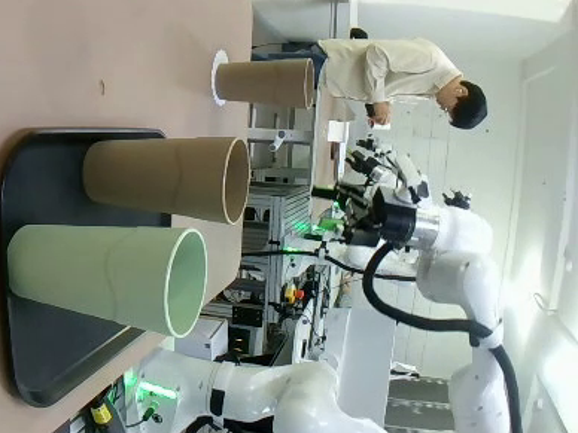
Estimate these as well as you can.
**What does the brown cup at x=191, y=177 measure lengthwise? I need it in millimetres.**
Roughly 167 mm.

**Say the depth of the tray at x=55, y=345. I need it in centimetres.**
The camera is 52.0 cm from the tray at x=55, y=345.

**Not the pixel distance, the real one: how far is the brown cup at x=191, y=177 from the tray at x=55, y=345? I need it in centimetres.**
About 21.9 cm apart.

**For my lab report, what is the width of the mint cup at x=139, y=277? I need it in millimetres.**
I'd put it at 71 mm.

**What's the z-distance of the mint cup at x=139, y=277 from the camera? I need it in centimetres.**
The camera is 37.9 cm from the mint cup at x=139, y=277.

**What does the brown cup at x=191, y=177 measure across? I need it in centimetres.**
6.9 cm or so.

